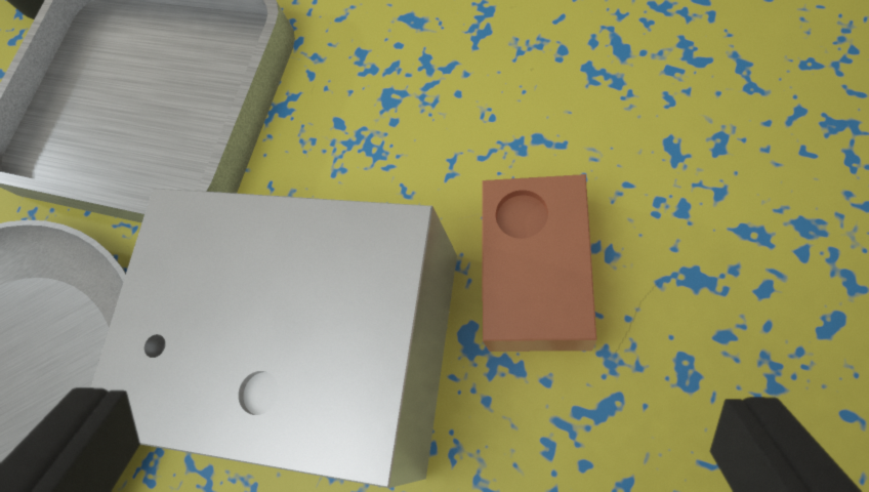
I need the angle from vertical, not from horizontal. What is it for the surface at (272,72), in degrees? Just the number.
0
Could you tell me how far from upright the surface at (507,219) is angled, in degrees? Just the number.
90
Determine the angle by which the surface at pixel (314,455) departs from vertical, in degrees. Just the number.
90
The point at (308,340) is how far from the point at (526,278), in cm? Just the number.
8
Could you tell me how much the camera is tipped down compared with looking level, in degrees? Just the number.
68
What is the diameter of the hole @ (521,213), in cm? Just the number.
2
